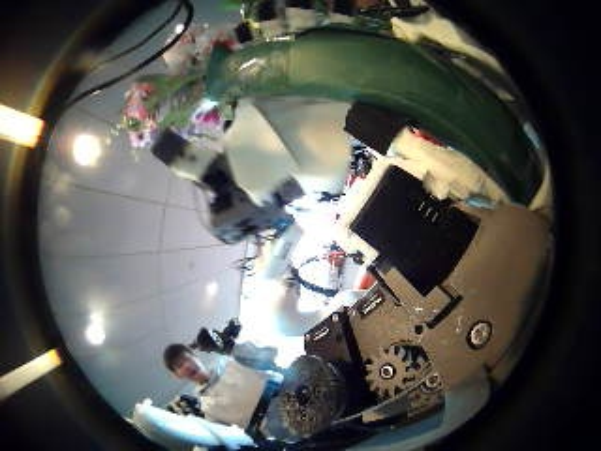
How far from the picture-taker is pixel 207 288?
2.197 m

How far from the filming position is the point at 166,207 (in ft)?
4.125

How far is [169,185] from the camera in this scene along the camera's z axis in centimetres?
123.4
